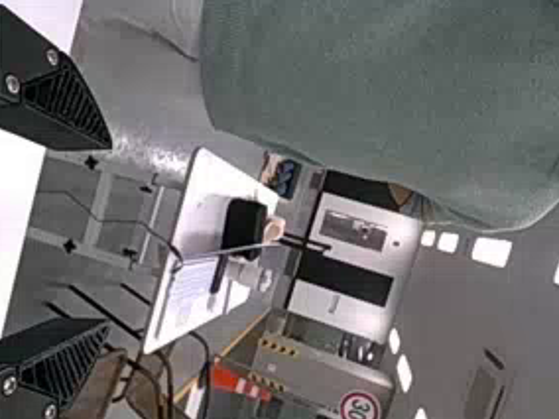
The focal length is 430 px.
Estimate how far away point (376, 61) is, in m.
0.63
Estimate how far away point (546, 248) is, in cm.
363.5
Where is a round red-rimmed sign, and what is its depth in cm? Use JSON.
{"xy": [359, 402], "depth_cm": 466.1}
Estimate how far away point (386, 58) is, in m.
0.62
